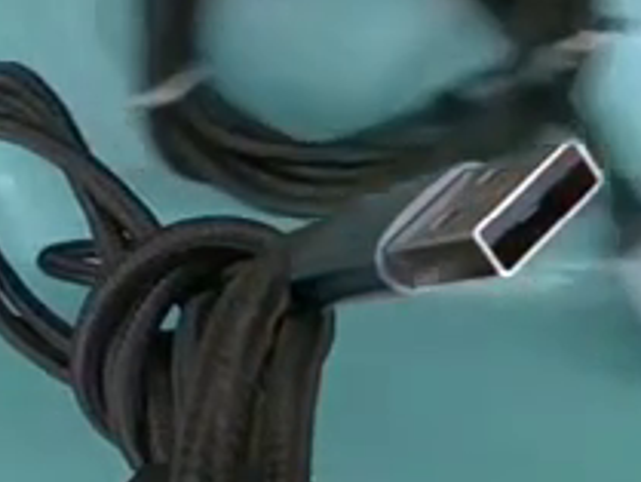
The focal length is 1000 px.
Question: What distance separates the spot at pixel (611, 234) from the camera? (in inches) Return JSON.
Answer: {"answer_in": 8.0}

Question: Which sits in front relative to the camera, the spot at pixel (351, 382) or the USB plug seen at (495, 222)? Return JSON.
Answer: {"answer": "USB plug seen at (495, 222)"}

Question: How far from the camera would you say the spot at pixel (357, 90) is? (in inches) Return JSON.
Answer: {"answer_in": 8.0}

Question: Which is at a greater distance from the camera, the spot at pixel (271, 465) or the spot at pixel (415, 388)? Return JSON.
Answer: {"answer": "spot at pixel (415, 388)"}

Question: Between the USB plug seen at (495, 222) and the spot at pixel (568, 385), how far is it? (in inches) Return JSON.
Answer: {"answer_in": 4.8}

